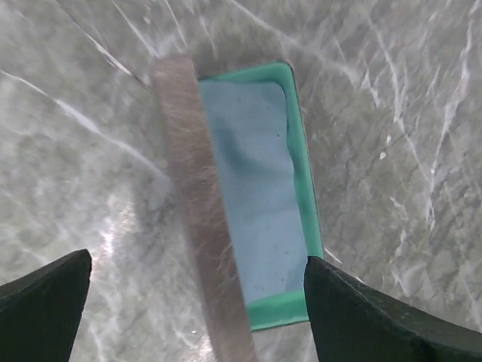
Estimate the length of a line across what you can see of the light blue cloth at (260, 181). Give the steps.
Physical span ≈ 13.5 cm
Edges: (240, 84), (284, 292)
Span in the image = √((284 − 240)² + (292 − 84)²) = 213 px
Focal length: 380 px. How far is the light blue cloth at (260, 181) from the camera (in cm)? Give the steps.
Distance = focal length × physical span ÷ span in the image = 380 × 13.5 ÷ 213 = 24.1 cm
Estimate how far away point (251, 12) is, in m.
0.22
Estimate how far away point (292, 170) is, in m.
0.23
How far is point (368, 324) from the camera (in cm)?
8.7
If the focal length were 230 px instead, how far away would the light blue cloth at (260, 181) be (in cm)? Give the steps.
Distance = focal length × physical span ÷ span in the image = 230 × 13.5 ÷ 213 = 14.6 cm
